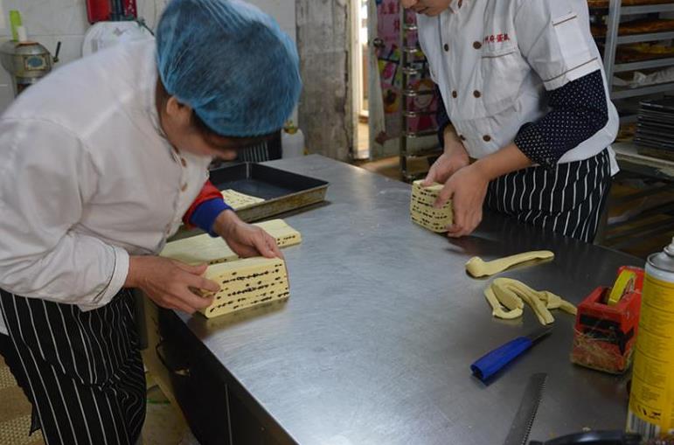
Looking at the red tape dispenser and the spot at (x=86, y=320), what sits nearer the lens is the red tape dispenser.
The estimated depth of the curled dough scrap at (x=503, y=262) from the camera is 1.65 m.
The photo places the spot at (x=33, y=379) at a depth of 1.55 m.
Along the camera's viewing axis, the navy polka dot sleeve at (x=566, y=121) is 1.69 m out.
